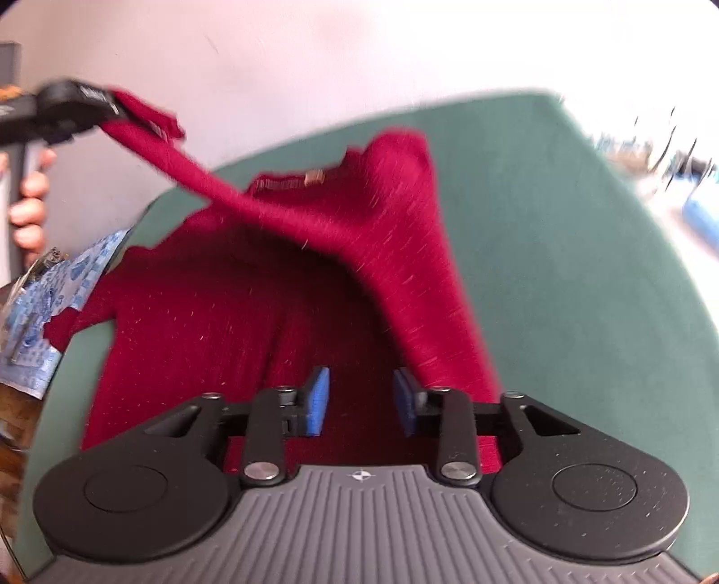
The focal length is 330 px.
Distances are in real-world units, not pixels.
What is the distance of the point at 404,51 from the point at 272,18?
0.218 m

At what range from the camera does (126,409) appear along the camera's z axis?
0.265 metres

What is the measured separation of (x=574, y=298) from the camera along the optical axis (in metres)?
0.228

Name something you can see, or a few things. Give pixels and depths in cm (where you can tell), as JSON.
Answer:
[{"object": "dark red knit sweater", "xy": [202, 324]}, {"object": "green table cover", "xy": [561, 224], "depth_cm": 27.9}, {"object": "blue-patterned cloth", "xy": [49, 287]}]

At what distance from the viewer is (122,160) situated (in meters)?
0.570

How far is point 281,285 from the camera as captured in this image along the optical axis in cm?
29.4

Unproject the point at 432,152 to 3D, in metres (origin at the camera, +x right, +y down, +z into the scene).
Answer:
(0.091, -0.199, 0.420)

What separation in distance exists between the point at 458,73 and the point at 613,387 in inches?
19.66

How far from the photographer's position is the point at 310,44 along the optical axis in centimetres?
41.5

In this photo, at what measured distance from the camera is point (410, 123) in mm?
508

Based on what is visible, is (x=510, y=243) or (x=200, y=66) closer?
(x=510, y=243)

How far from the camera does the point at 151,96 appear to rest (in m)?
0.463

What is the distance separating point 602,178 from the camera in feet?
0.999

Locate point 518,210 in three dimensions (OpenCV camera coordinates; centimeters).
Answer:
(15.5, -8.9, 30.5)

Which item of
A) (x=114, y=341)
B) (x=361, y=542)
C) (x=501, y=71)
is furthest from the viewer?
(x=501, y=71)

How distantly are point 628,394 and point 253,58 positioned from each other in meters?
0.646

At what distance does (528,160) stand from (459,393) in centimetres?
37.4

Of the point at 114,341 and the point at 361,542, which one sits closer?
the point at 361,542
